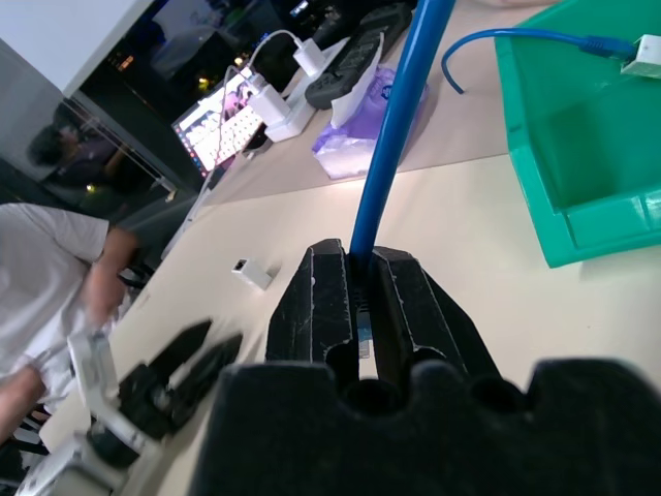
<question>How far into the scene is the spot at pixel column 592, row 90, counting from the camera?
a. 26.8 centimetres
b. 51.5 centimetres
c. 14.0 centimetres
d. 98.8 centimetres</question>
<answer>a</answer>
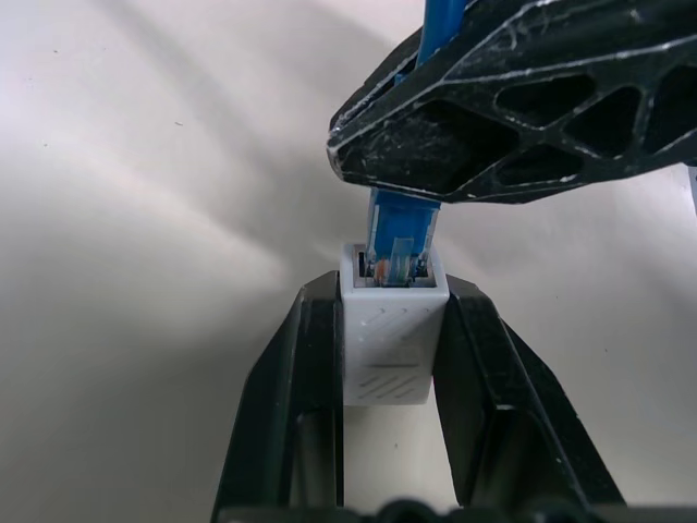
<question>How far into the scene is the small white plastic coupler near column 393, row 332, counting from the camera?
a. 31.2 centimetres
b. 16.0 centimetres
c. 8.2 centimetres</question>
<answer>c</answer>
